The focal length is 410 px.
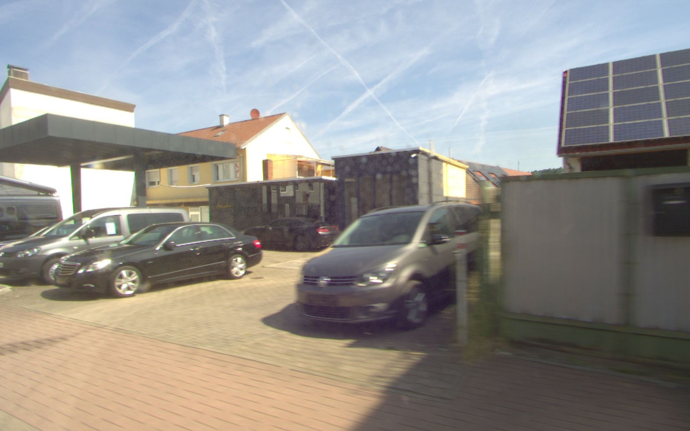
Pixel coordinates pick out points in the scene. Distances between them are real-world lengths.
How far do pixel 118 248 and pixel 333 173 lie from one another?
41.6 feet

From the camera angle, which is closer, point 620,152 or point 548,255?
point 548,255

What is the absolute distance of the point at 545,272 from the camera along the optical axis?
3.77m

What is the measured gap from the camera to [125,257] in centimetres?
870

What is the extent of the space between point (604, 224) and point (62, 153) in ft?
63.4

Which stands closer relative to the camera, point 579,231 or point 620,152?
point 579,231

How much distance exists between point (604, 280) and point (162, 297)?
7720 millimetres

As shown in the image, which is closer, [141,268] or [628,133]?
[141,268]

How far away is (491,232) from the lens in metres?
4.04

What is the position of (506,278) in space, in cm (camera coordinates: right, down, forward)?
(158, 59, 396)

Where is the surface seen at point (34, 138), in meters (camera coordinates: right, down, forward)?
(-9.70, -2.30, 12.77)

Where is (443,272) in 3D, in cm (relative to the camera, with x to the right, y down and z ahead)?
(105, 59, 433)

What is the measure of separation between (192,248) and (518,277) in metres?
8.26

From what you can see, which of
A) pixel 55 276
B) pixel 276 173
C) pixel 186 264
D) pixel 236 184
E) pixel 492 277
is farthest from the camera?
pixel 276 173

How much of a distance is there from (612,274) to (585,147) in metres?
14.7

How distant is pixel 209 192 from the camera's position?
2361cm

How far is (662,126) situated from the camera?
14889 mm

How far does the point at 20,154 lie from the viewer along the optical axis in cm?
1749

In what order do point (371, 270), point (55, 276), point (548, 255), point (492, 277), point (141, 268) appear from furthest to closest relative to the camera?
1. point (141, 268)
2. point (55, 276)
3. point (371, 270)
4. point (492, 277)
5. point (548, 255)

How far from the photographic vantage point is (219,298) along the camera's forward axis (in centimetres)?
798

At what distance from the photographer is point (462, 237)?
4235 millimetres

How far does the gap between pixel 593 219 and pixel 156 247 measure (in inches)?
348

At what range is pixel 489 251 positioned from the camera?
407cm
